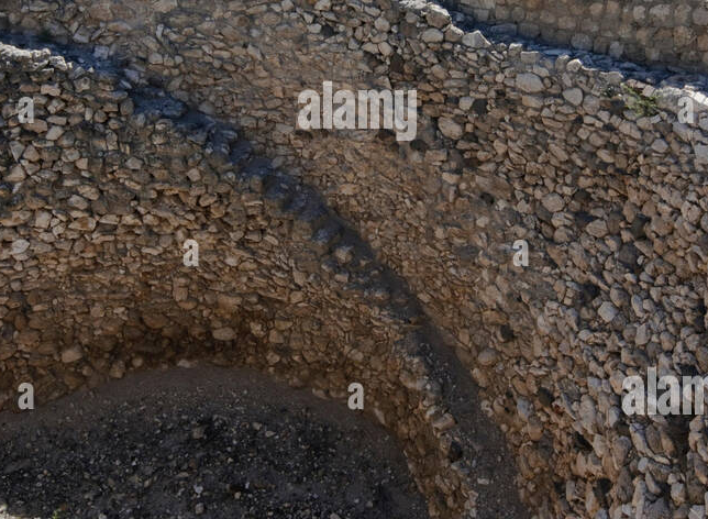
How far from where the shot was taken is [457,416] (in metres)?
10.3

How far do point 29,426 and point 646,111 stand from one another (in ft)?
29.4

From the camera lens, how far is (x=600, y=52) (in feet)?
30.1

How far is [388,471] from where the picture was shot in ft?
35.4

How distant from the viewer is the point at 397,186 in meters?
10.7

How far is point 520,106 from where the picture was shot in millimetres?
9206

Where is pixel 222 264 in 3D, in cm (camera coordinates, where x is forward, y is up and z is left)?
(1140, -5, 191)

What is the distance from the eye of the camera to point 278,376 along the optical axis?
467 inches

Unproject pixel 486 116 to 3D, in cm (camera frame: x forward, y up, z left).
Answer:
(964, 182, -167)

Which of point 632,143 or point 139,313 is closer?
point 632,143

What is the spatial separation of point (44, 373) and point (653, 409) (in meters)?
8.16

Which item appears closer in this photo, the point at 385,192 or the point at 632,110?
the point at 632,110

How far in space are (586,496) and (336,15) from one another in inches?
259

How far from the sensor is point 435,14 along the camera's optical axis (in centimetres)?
972

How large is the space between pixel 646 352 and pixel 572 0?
4432 mm

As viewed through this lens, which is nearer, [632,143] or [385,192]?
[632,143]

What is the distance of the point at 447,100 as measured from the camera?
998 centimetres

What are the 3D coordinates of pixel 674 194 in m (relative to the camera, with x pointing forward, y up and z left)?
(7.44, 0.64, -3.09)

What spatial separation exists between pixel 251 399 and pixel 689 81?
7.27m

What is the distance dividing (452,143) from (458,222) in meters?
1.05

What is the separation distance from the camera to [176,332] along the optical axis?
11751 millimetres
